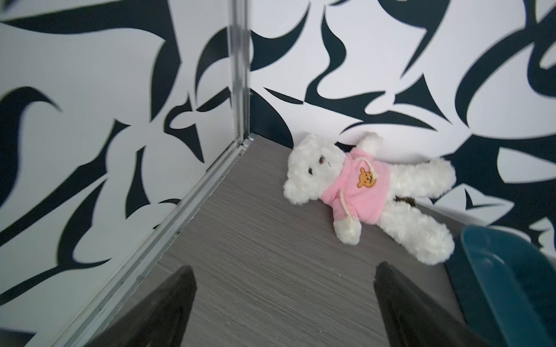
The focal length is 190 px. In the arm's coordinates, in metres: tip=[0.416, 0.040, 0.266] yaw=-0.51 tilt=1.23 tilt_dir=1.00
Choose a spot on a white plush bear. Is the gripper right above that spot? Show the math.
White plush bear: pixel (360, 186)
Going straight down, the gripper lands at: (252, 333)
Gap right in the image ≈ 0.169 m
Gap up in the image ≈ 0.188 m
Image right, in the arm's axes = (cos(yaw), sin(yaw)) = (cos(-0.51), sin(-0.51)) = (0.873, -0.488)
Image up, in the arm's axes = (-sin(yaw), cos(yaw)) = (0.488, 0.873)
Move = gap right · image right + gap up · image up = 0.169 · (0.873, -0.488) + 0.188 · (0.488, 0.873) = (0.239, 0.082) m
Target = tip + move = (0.416, 0.040) + (0.239, 0.082) = (0.655, 0.122) m
Distance to move = √(0.239² + 0.082²) = 0.253 m
Lined up (within 0.02 m)? 0.253 ≥ 0.02, so no
